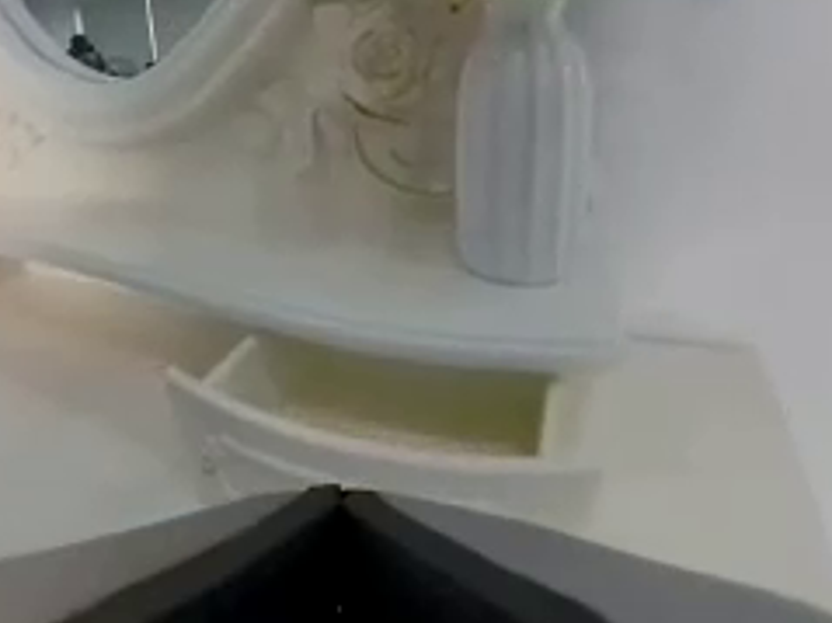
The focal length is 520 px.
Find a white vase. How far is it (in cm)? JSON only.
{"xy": [523, 137], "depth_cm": 20.9}
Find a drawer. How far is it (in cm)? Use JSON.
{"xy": [395, 405], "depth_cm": 24.7}
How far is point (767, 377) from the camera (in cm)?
28.1
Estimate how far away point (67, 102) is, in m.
0.424
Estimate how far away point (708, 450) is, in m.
0.244
